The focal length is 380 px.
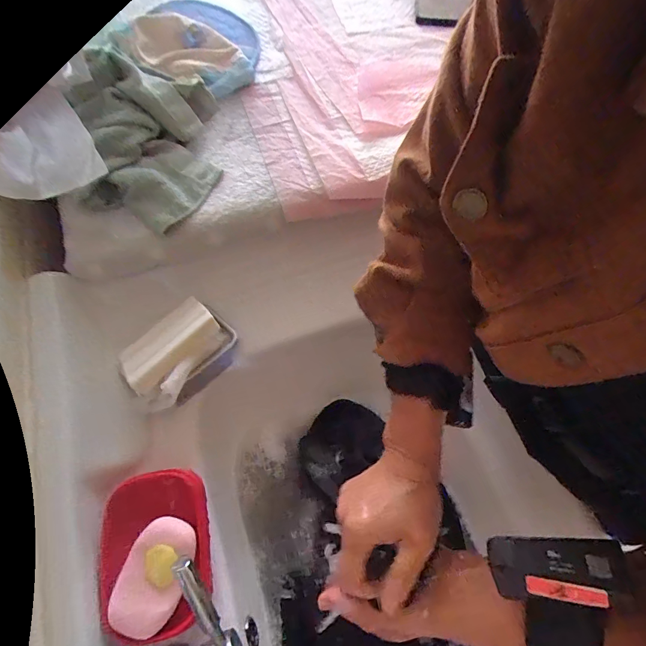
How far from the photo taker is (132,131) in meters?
0.424

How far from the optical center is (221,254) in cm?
44.1

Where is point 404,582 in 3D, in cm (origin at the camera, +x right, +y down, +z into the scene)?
(5.6, 17.7, 26.0)

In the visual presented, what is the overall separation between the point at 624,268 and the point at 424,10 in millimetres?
627

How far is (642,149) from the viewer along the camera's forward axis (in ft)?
0.438

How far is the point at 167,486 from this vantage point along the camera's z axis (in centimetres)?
34.7

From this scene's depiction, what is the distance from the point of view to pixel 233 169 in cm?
46.8

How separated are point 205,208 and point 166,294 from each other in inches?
4.28

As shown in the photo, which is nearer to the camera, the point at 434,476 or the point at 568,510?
the point at 434,476

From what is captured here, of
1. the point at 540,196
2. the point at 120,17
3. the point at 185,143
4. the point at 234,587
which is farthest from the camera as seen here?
the point at 120,17

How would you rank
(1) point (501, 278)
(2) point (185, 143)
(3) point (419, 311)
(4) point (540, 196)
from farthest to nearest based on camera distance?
(2) point (185, 143)
(3) point (419, 311)
(1) point (501, 278)
(4) point (540, 196)

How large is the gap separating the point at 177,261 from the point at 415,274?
282 mm

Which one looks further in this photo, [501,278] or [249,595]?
[249,595]

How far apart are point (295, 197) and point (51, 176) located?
235mm

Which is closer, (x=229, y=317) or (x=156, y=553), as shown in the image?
(x=156, y=553)

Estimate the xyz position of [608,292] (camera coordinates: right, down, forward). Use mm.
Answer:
(116, -12, 154)

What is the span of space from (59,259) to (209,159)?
0.206 metres

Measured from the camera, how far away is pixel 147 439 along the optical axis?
41.4cm

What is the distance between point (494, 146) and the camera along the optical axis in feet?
0.524

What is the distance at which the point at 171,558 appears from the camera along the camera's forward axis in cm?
31.8

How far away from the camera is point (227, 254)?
442 mm

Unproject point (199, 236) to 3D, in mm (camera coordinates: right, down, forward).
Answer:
(-140, -98, 429)

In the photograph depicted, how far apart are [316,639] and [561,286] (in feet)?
1.396
